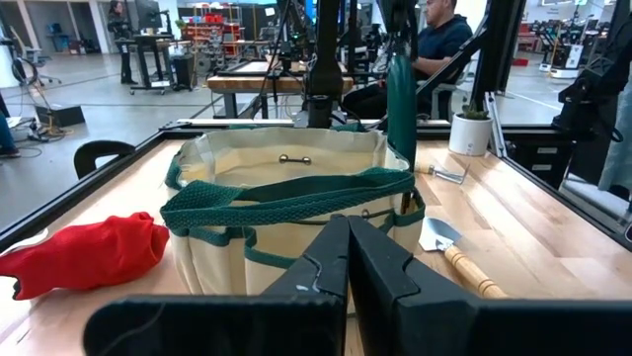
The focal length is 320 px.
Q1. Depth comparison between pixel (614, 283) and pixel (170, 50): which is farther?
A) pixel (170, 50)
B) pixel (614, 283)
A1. A

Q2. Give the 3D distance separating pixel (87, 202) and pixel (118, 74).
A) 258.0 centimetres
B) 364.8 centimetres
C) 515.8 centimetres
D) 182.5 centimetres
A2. C

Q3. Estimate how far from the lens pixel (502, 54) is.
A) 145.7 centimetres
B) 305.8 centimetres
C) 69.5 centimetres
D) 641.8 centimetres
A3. C

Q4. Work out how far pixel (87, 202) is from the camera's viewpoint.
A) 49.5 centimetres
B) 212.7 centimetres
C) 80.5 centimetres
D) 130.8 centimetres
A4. A

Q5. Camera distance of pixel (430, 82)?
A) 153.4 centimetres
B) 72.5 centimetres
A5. B

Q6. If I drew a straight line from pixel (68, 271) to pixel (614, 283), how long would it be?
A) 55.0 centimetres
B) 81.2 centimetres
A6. A

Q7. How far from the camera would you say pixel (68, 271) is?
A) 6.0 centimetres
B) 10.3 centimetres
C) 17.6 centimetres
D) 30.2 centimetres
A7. D

